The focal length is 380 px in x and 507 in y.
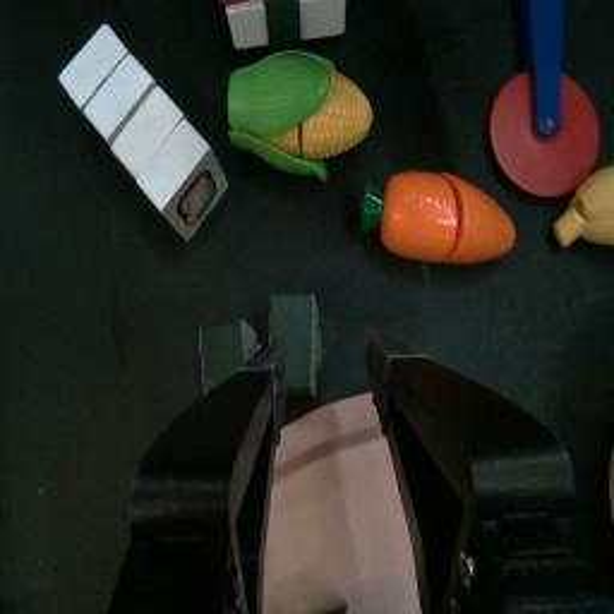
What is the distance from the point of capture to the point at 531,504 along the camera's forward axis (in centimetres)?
7.2

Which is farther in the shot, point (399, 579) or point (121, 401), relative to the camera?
point (121, 401)

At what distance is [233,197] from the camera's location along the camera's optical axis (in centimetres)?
22.8

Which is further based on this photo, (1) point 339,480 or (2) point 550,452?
(1) point 339,480

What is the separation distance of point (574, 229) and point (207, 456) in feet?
0.692

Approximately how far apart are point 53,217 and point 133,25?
11.2cm

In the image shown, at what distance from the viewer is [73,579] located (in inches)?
7.71

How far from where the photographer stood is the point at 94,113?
19.8 centimetres

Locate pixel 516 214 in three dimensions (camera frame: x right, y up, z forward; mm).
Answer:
(119, 39, 215)

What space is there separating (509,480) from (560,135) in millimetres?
202

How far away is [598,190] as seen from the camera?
0.194 m

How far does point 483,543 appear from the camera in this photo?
0.229 ft

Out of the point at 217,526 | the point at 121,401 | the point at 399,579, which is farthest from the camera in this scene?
the point at 121,401

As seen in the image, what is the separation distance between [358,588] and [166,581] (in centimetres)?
14.7

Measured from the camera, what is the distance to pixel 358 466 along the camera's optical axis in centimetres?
19.6

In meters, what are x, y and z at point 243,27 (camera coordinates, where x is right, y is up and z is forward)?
(-0.039, 0.125, 0.225)

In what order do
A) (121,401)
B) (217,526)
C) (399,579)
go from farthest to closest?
1. (121,401)
2. (399,579)
3. (217,526)

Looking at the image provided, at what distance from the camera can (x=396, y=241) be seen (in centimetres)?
19.6

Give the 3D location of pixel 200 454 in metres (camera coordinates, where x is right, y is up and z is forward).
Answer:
(-0.022, -0.023, 0.076)

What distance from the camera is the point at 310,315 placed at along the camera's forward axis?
0.178 meters

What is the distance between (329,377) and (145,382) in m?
0.104

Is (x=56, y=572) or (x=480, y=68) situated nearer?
(x=56, y=572)

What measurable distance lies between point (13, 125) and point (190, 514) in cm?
27.7
